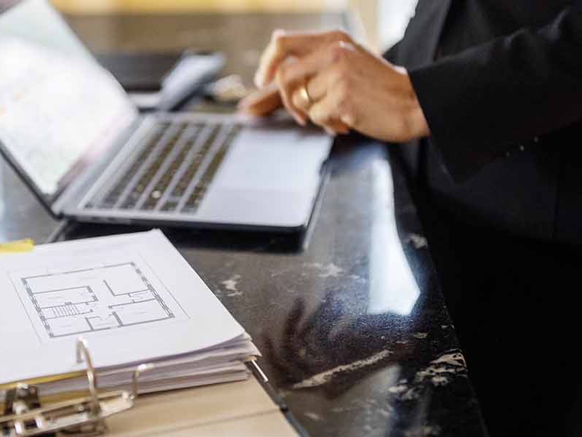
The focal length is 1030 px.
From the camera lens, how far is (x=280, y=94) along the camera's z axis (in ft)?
4.48

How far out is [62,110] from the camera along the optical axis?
1179 millimetres

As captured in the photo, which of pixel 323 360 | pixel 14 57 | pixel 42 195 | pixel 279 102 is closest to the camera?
pixel 323 360

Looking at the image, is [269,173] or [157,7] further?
[157,7]

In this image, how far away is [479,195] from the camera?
1.15m

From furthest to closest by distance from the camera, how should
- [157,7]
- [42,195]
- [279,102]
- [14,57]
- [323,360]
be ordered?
[157,7] → [279,102] → [14,57] → [42,195] → [323,360]

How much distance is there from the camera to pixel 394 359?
29.0 inches

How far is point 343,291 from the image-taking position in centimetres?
86

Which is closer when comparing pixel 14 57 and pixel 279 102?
pixel 14 57

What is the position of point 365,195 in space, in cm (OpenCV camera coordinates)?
(8, -2, 112)

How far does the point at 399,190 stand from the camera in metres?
1.13

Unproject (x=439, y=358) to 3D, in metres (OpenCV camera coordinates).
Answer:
(0.10, 0.10, 0.74)

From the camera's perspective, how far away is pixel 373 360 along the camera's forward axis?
2.40ft

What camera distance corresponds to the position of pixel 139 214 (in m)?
0.99

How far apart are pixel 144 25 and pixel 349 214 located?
118 cm

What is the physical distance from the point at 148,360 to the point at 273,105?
77cm

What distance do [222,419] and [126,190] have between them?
1.53ft

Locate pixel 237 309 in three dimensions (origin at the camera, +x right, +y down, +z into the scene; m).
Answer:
(-0.04, 0.07, 0.81)

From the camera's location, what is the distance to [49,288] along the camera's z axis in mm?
777

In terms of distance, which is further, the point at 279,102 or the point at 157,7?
the point at 157,7

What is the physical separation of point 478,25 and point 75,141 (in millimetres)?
456

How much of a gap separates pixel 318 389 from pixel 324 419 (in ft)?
0.12

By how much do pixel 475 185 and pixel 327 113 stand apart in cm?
19
